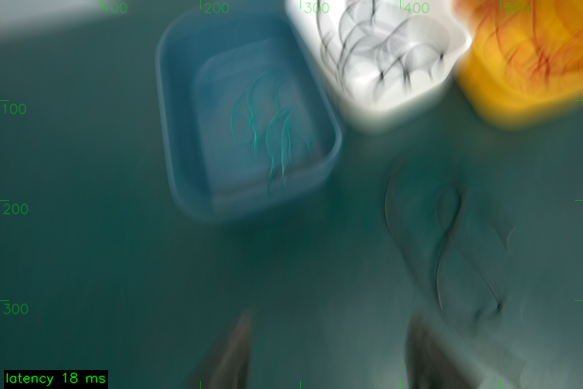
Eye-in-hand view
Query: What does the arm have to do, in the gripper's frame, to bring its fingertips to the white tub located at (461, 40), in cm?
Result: Move 15.6 cm right, 8.0 cm up and 27.3 cm forward.
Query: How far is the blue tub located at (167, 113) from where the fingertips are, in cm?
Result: Looks like 26.4 cm.
